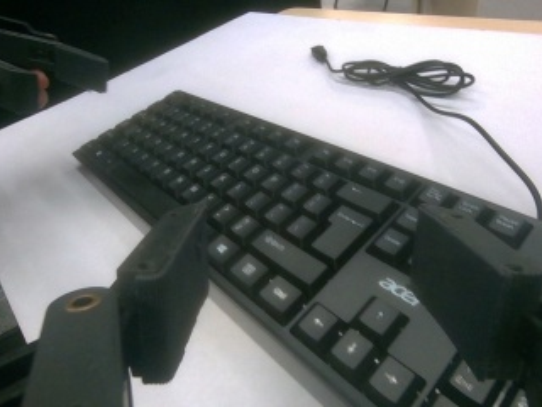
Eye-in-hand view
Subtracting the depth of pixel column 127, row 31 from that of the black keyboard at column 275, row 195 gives -36.6 centimetres.
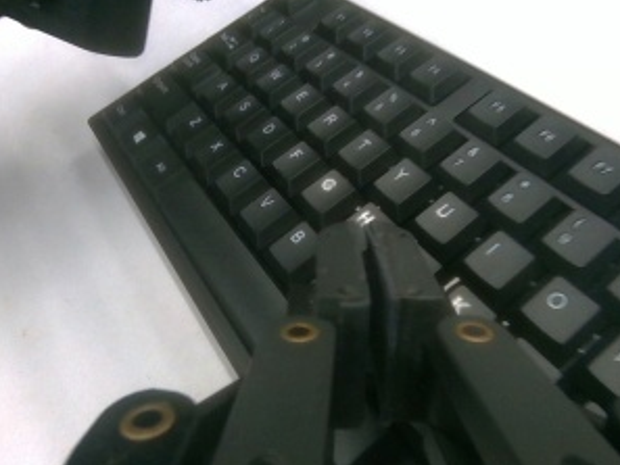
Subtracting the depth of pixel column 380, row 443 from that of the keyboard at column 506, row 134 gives 3.8 centimetres.
